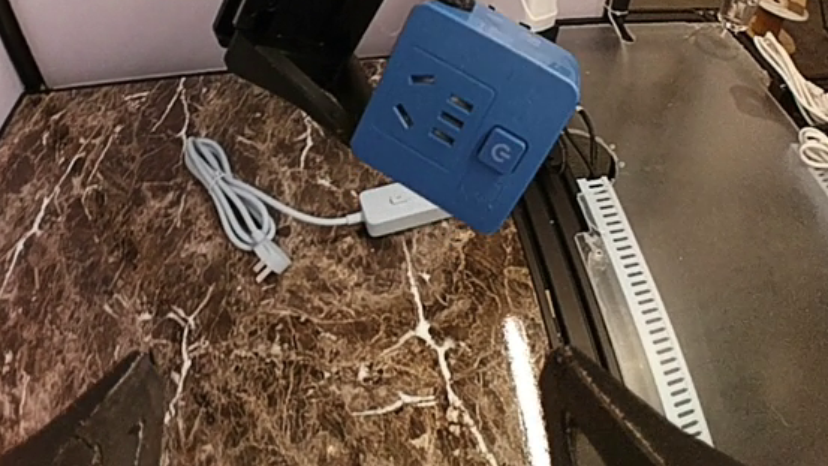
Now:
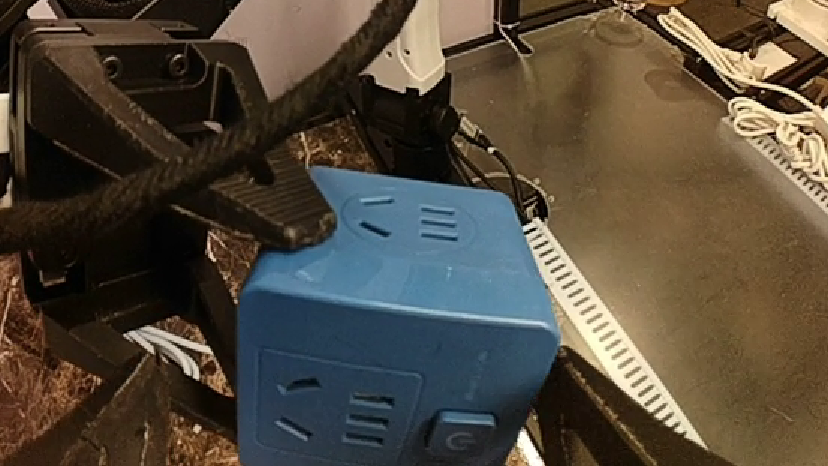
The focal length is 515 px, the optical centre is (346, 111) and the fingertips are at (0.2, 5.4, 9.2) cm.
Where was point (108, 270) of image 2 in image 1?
[286, 31]
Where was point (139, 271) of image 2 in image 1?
[308, 40]
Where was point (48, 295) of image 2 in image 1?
[237, 28]
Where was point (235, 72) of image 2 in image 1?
out of view
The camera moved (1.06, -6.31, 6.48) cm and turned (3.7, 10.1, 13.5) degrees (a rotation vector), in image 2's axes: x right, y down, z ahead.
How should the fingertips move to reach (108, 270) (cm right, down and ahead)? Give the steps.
In image 1: (286, 31)
Lens distortion: too large to triangulate
Depth by eye ~ 15.3 cm
Right of the camera ~ -7.9 cm
Down from the camera ~ 5.3 cm
From the fingertips = (right, down, depth) - fingertips = (-7.9, 5.3, 15.3) - (0.2, 5.4, 9.2) = (-8.1, -0.1, 6.1) cm
Would the fingertips close on that exact spot? no
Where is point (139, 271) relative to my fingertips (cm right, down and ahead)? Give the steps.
In image 1: (308, 40)
Lens distortion: too large to triangulate
Depth by eye ~ 16.3 cm
Right of the camera ~ -7.2 cm
Down from the camera ~ 5.6 cm
From the fingertips = (right, down, depth) - fingertips = (-7.2, 5.6, 16.3) - (0.2, 5.4, 9.2) = (-7.4, 0.2, 7.1) cm
Would the fingertips close on that exact spot? no
